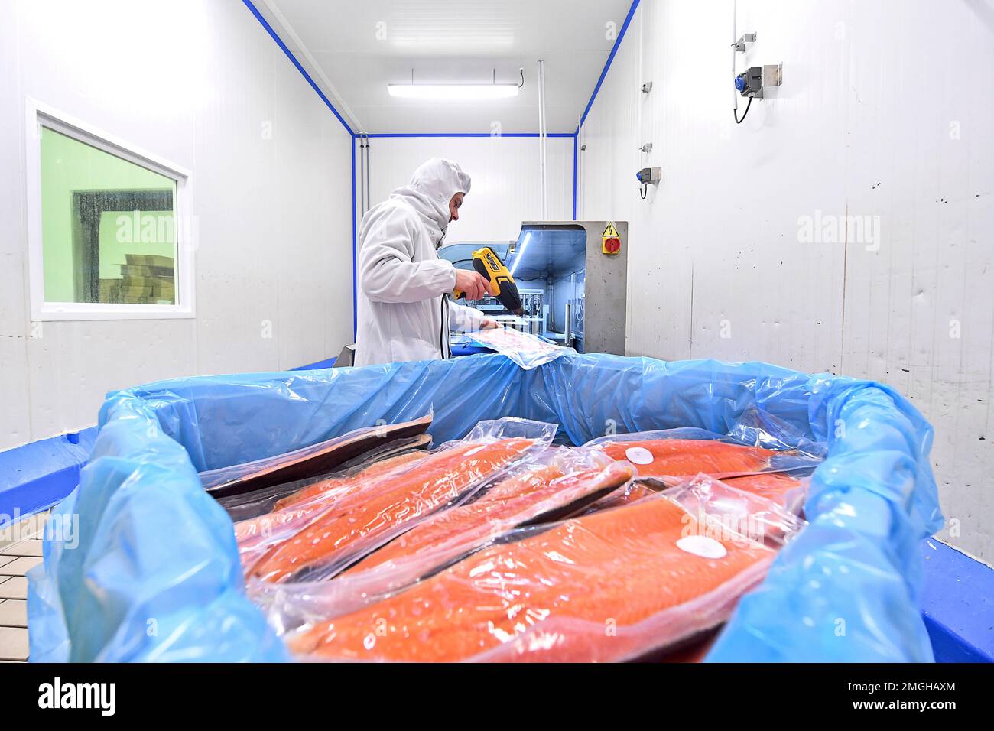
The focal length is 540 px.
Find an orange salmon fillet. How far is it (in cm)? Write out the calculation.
Pixel: (553, 595)
Edge pixels: (287, 642), (772, 555)
Size in pixels = sqrt((772 - 287)^2 + (642 - 555)^2) = 493 px
True size: about 57.6 cm
Distance from the camera = focal length * true size / size in pixels = 540 * 57.6 / 493 = 63.1 cm
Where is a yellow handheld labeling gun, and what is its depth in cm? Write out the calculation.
Pixel: (496, 280)
Edge pixels: (474, 251), (522, 314)
Size in pixels = sqrt((522 - 474)^2 + (314 - 251)^2) = 79 px
True size: about 24.0 cm
Distance from the camera = focal length * true size / size in pixels = 540 * 24.0 / 79 = 164.1 cm
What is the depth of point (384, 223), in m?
1.489
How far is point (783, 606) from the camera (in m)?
0.523
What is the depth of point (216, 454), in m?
1.025
